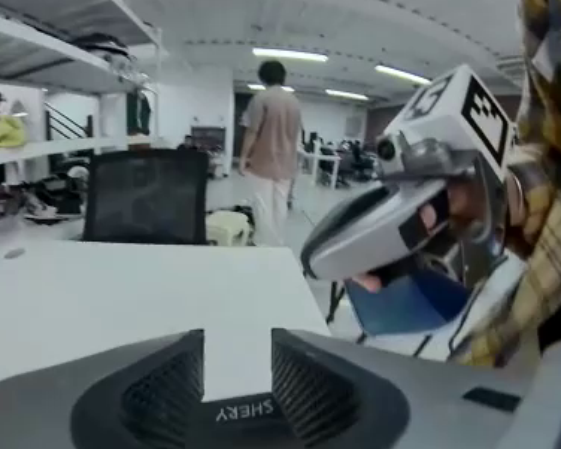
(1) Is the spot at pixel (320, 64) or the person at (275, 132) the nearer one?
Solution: person at (275, 132)
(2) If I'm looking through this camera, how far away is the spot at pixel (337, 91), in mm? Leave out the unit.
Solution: 5132
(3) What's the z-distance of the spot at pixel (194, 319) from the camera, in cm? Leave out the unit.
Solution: 32.2
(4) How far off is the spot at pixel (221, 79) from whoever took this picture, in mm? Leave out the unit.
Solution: 4495
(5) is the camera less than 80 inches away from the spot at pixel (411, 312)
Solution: Yes
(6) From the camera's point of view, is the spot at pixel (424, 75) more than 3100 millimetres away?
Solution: Yes
